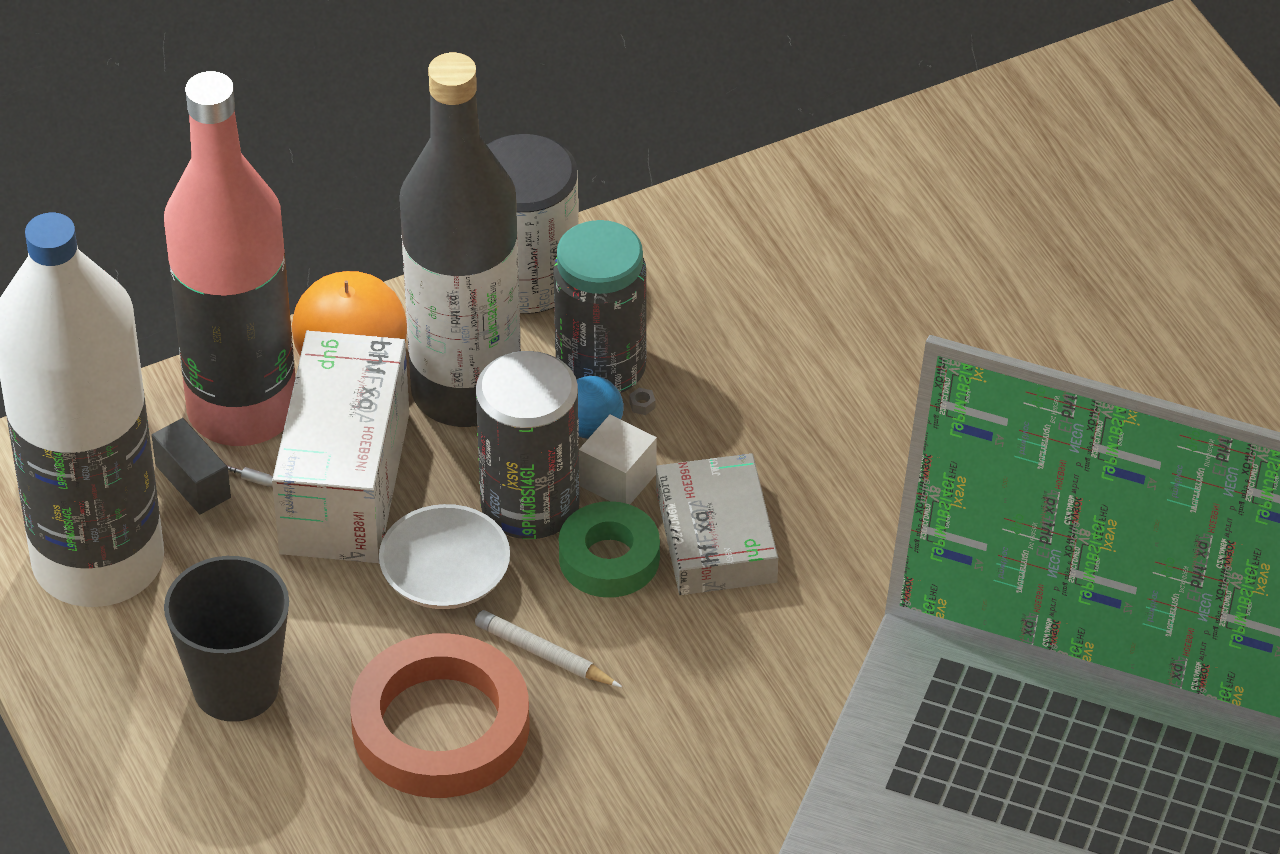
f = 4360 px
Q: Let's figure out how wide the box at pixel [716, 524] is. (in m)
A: Roughly 0.07 m
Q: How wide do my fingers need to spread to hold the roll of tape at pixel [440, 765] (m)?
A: Roughly 0.11 m
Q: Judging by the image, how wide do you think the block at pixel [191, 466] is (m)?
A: Roughly 0.04 m
